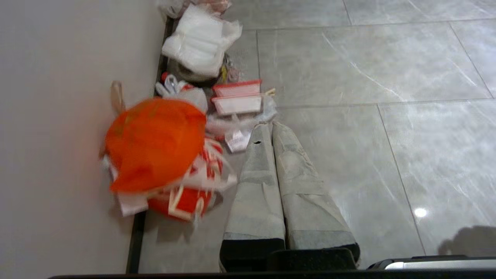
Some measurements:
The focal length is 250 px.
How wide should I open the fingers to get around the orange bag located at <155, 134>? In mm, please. 199 mm
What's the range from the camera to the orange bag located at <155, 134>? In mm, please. 494 mm
